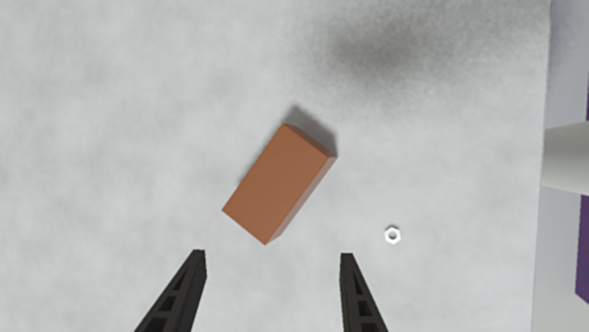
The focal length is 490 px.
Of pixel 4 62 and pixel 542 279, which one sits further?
pixel 542 279

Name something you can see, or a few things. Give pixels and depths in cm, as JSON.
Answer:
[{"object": "nut", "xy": [392, 230], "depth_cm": 43.9}, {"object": "block", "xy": [279, 183], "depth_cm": 41.0}]

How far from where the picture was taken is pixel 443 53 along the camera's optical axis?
1.418 ft

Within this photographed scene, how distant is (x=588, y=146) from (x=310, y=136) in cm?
27.6

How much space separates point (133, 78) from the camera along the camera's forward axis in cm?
50.1

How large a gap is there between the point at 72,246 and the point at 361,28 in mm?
376

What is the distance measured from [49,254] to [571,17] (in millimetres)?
1180

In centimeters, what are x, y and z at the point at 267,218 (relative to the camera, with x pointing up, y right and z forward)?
(-4.4, -2.3, 41.3)

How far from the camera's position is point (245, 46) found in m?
0.473

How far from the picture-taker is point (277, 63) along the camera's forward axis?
46.7 cm

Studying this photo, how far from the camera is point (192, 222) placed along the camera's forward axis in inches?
19.28

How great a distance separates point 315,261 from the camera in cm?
46.2

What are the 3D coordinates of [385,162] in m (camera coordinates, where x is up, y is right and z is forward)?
(0.003, 0.083, 0.446)

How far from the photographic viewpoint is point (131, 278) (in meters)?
0.507

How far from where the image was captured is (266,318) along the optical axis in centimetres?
47.4

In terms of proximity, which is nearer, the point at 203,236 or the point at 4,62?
the point at 203,236

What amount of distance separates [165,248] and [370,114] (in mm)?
247

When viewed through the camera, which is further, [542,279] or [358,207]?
[542,279]
